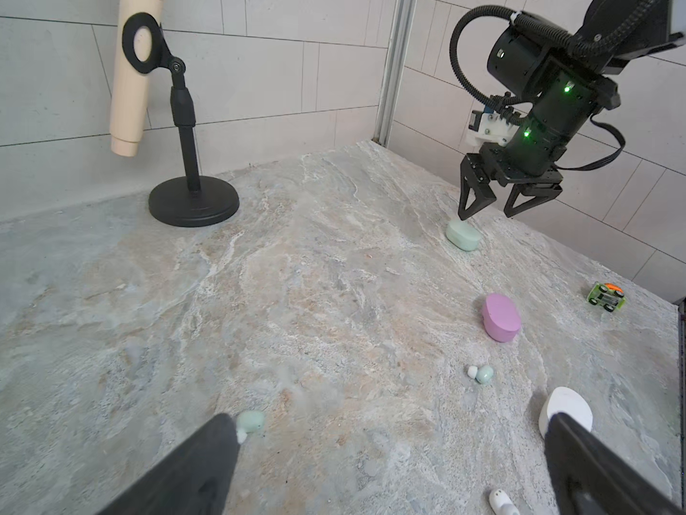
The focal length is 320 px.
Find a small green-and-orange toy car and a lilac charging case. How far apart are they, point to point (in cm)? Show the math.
Small green-and-orange toy car: at (605, 295), depth ≈ 48.5 cm
Lilac charging case: at (500, 313), depth ≈ 39.9 cm
Difference across the image ≈ 19.0 cm
Depth difference = 48.5 - 39.9 = 8.6 cm
Total distance = sqrt(difference across the image^2 + depth difference^2) = sqrt(19.0^2 + 8.6^2) = 20.9 cm
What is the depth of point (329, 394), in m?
0.304
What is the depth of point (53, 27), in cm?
36.2
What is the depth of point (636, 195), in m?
0.579
